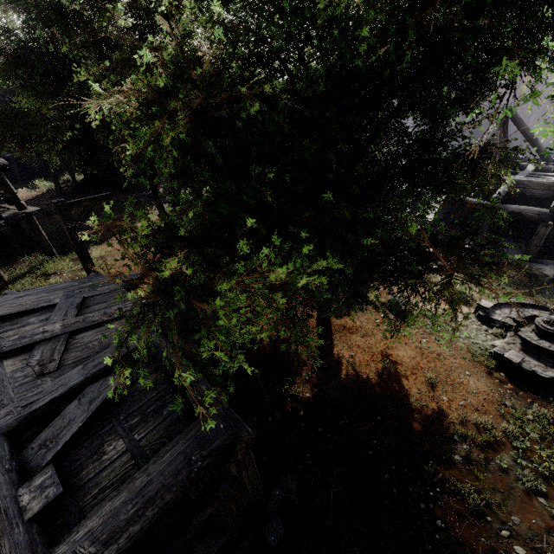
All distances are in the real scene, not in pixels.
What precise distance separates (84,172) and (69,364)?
30.5m

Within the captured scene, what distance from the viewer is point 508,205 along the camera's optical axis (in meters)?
13.6

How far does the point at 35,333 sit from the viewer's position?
17.0 feet

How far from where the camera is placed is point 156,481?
302 cm

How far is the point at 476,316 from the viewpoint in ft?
35.0

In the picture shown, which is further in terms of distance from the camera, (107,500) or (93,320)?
(93,320)

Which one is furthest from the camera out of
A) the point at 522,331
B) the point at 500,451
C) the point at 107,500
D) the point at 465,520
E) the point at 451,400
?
the point at 522,331

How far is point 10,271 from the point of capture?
13.9 m

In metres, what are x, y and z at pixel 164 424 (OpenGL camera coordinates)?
(-1.59, -2.08, -3.91)

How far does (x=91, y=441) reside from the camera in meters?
3.68

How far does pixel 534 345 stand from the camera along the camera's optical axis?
8609 mm

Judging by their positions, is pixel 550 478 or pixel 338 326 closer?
pixel 550 478

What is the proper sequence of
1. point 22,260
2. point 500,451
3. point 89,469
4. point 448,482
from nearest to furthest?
point 89,469, point 448,482, point 500,451, point 22,260

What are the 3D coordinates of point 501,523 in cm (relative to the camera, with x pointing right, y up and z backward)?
(442, -485, -545)

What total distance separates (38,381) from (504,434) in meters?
9.91

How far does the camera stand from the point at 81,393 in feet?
13.0

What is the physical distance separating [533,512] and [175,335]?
804cm

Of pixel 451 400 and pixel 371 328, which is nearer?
pixel 451 400

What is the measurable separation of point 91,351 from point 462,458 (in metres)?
8.30

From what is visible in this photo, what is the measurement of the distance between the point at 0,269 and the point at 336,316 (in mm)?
15572

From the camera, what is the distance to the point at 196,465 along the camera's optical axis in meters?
3.26

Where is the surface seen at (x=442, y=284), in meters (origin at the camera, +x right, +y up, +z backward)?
(1.77, -0.08, -2.96)

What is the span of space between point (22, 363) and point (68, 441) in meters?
2.00
